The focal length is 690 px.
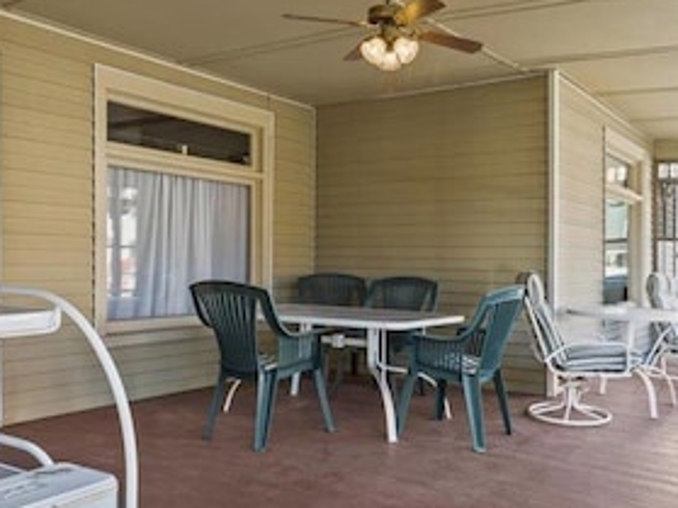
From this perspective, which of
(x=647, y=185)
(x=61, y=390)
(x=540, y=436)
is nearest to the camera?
(x=540, y=436)

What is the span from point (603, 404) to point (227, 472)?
10.5 ft

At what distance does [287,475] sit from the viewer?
3.78m

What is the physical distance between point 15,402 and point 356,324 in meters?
2.40

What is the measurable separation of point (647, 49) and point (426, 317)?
2716 millimetres

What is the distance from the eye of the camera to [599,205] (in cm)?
692

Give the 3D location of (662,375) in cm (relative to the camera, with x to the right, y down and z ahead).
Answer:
(300, 113, 601)

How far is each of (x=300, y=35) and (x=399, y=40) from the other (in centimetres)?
144

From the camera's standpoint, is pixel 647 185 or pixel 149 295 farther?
pixel 647 185

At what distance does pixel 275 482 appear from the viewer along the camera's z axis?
3.67 metres

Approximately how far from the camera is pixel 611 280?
838 centimetres

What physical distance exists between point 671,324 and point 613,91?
2444 millimetres

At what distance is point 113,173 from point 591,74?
4.14 metres

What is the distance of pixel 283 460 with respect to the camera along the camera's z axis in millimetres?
4048

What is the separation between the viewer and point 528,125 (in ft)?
19.8

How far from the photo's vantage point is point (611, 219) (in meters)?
8.36

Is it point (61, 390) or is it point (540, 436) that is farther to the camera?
point (61, 390)

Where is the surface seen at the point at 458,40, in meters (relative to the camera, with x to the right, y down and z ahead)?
(0.72, -1.26, 4.04)

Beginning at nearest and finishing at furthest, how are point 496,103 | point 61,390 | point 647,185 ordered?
point 61,390 → point 496,103 → point 647,185

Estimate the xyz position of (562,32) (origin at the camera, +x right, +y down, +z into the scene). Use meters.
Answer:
(1.62, -1.59, 4.83)

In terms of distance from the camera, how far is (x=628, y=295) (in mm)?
8935

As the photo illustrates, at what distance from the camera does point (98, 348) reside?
237cm
